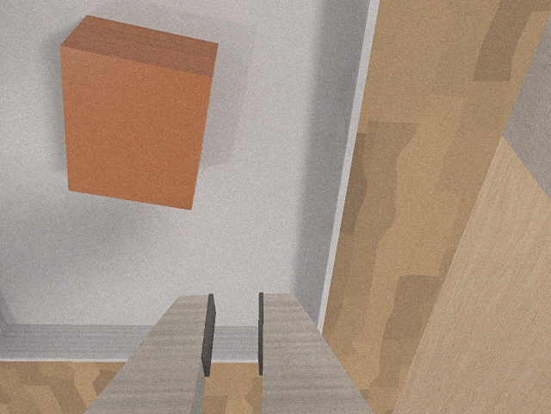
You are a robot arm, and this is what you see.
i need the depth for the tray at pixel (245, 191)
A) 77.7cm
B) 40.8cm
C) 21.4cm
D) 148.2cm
C
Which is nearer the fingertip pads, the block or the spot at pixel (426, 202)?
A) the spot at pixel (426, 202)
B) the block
B
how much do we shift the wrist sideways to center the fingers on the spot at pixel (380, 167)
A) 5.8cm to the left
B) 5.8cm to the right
B
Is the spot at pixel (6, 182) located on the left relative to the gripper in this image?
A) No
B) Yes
B
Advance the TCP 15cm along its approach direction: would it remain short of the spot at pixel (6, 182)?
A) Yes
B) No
B
